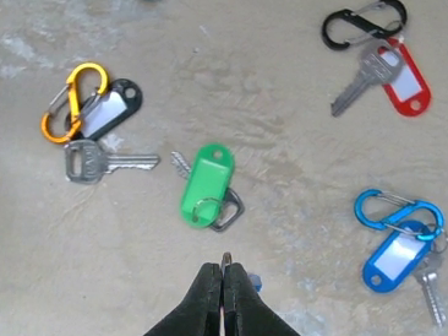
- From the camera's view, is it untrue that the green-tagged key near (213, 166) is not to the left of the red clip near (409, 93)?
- Yes.
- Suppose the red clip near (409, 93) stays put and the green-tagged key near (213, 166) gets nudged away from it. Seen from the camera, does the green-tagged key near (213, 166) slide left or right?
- Left.
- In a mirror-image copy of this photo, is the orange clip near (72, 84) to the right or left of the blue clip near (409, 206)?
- Right.
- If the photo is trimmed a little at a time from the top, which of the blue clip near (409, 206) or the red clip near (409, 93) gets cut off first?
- The red clip.
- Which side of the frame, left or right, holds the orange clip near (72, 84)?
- Left.
